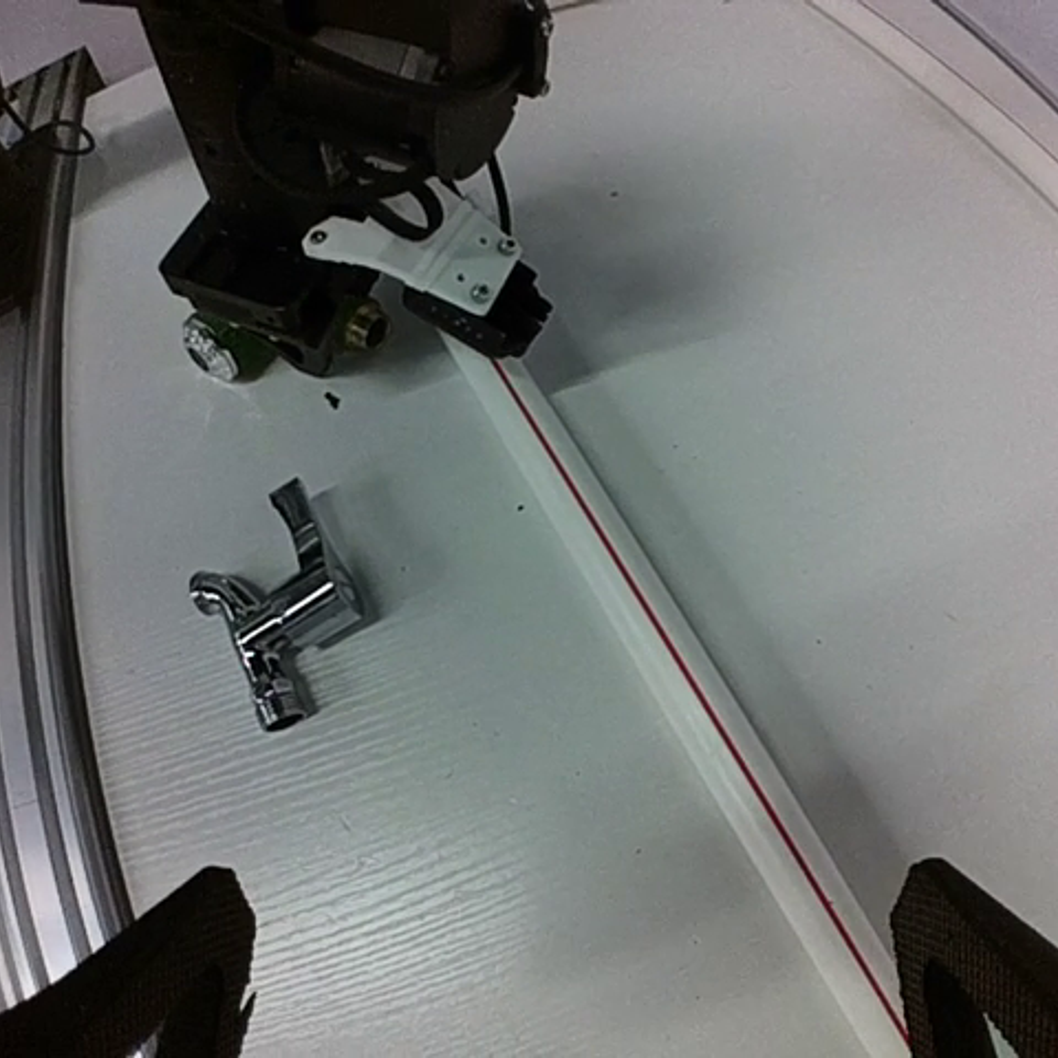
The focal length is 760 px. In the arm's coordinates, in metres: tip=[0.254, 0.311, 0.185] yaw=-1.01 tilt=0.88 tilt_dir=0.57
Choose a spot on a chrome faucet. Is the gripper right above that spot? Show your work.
Chrome faucet: pixel (278, 624)
Spot straight below the gripper: (584, 869)
Error right in the picture ≈ -0.121 m
Error up in the picture ≈ 0.090 m
Picture right, in the arm's axes = (cos(yaw), sin(yaw)) = (cos(-1.01), sin(-1.01)) = (0.532, -0.847)
Picture up, in the arm's axes = (-sin(yaw), cos(yaw)) = (0.847, 0.532)
Move = error right × picture right + error up × picture up = -0.121 × (0.532, -0.847) + 0.090 × (0.847, 0.532) = (0.012, 0.150) m
Goal = tip + move = (0.254, 0.311) + (0.012, 0.150) = (0.266, 0.461) m
Distance to move = √(0.012² + 0.150²) = 0.150 m
Lined up (within 0.02 m)? 0.150 ≥ 0.02, so no
